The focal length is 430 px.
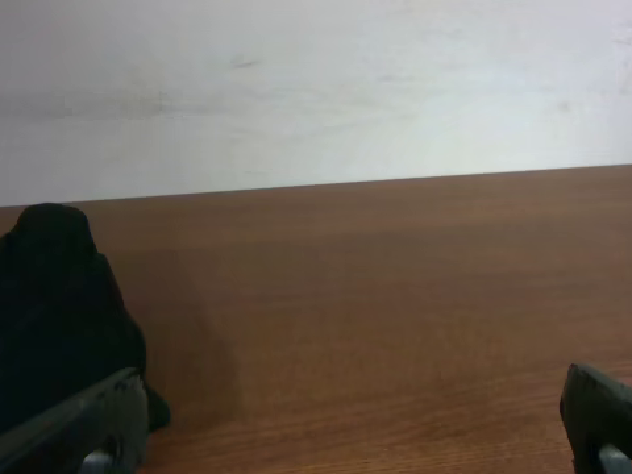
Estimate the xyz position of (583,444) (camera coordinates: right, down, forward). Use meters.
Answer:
(0.055, 0.043, 0.082)

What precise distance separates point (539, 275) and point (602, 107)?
1.177 ft

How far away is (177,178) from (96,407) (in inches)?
22.37

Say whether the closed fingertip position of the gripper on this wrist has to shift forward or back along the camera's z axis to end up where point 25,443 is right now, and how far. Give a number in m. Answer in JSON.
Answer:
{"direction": "back", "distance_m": 0.028}

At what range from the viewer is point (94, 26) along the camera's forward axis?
526 millimetres

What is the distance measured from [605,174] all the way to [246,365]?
0.60 meters

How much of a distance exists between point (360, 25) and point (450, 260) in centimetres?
31.6

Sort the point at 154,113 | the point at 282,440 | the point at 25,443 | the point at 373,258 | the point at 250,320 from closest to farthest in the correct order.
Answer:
the point at 25,443
the point at 282,440
the point at 250,320
the point at 373,258
the point at 154,113

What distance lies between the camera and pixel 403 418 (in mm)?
281

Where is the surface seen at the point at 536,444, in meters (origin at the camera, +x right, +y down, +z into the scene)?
(0.139, 0.131, 0.254)

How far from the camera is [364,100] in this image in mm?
575

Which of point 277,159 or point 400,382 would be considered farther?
point 277,159

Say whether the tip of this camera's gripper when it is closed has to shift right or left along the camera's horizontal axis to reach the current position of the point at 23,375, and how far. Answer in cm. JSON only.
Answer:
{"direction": "left", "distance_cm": 18.0}

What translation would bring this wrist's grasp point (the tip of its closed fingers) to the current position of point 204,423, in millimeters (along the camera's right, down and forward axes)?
(-82, 90, 197)

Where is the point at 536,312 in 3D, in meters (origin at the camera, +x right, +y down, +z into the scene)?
(0.194, 0.067, 0.358)

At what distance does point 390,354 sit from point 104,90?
1.576 feet

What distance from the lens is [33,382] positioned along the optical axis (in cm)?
26.5

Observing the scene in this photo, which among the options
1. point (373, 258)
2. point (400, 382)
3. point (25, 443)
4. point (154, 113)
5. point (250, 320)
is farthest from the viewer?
point (154, 113)

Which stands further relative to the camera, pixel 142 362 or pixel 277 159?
pixel 277 159

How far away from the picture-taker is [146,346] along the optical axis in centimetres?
36.2

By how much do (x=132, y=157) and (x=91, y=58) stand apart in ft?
0.41

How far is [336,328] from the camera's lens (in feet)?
1.19

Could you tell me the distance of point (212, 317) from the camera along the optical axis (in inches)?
15.24

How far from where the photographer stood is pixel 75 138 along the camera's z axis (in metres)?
0.59

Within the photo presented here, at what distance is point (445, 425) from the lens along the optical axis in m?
0.27

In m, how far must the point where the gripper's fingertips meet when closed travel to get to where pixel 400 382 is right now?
0.23

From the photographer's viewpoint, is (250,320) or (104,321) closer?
(104,321)
